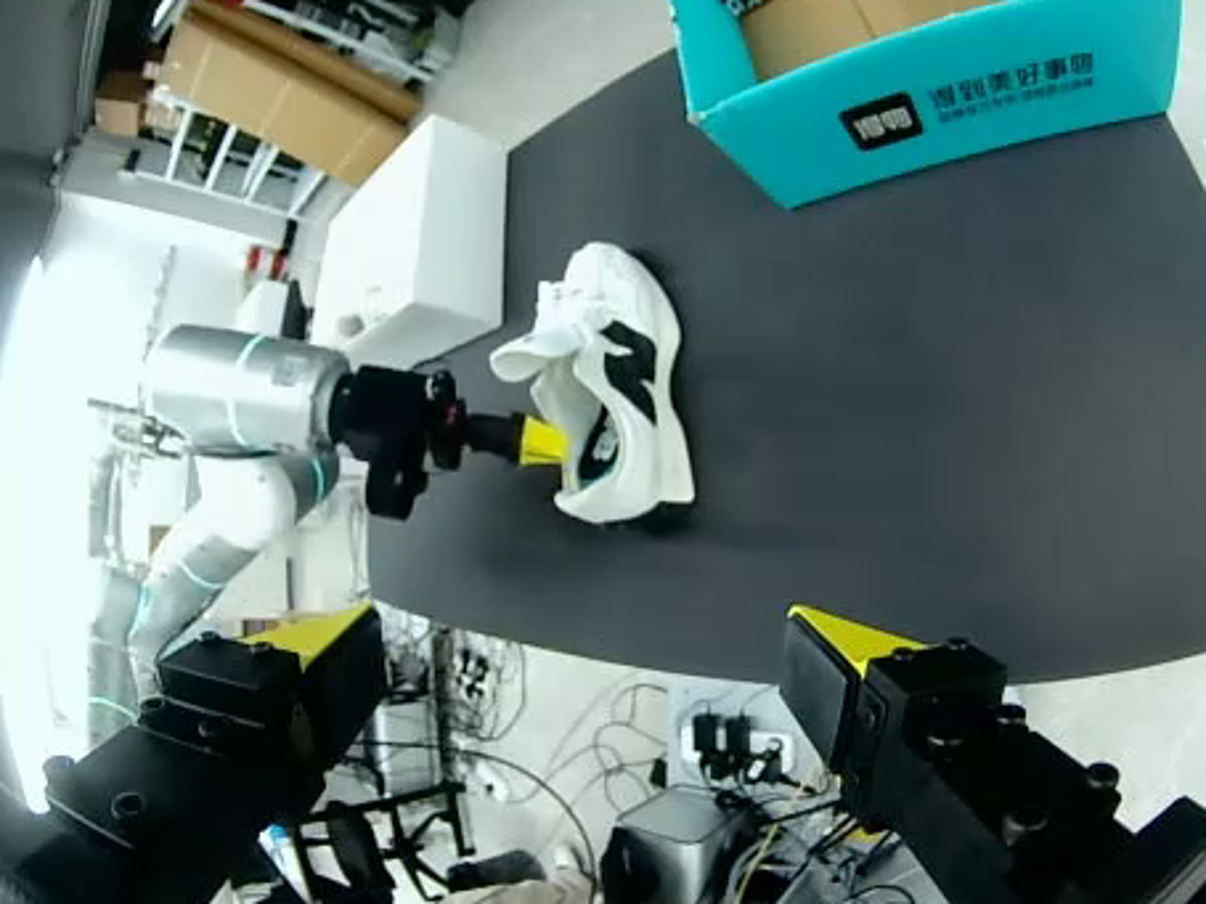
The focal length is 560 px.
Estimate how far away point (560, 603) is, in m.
0.60
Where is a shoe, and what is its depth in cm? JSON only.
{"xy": [597, 351], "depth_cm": 46.9}
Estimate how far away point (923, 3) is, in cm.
36.0
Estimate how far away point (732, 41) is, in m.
0.47
